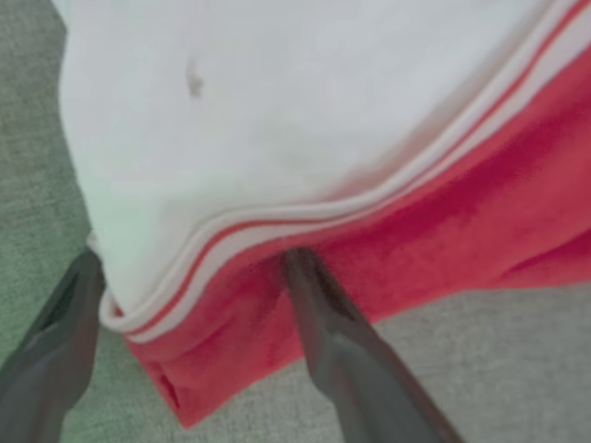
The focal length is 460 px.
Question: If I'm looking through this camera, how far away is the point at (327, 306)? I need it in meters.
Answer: Roughly 0.09 meters

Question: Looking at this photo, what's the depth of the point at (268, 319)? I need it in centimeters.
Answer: Roughly 11 centimeters

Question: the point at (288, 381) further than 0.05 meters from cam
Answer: Yes

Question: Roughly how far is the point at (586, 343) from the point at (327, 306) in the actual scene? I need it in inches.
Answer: Roughly 4 inches

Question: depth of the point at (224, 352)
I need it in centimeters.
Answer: Roughly 11 centimeters

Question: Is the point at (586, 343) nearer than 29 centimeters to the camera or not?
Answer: Yes

